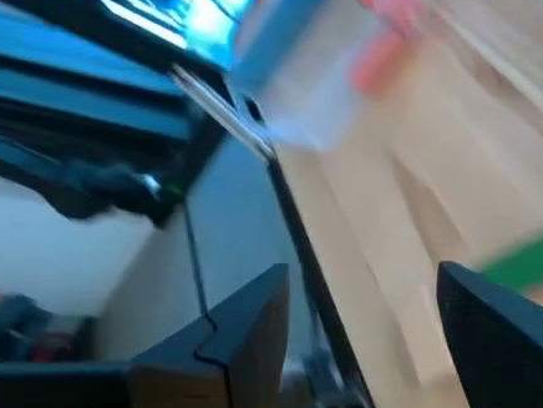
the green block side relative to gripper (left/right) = right
